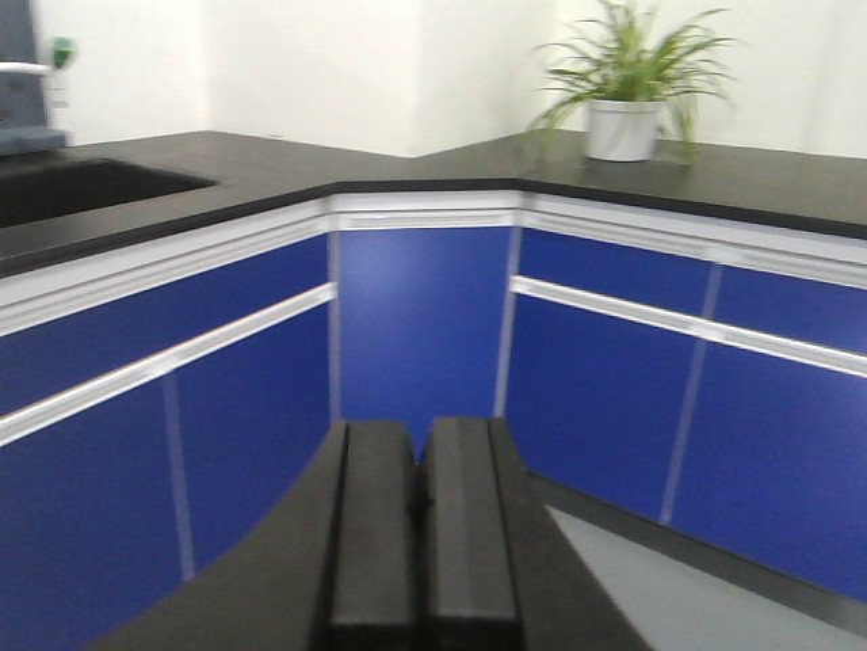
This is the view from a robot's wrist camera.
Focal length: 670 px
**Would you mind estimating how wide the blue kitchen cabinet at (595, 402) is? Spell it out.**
Fourteen inches

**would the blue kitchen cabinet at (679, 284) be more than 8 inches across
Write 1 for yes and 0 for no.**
0

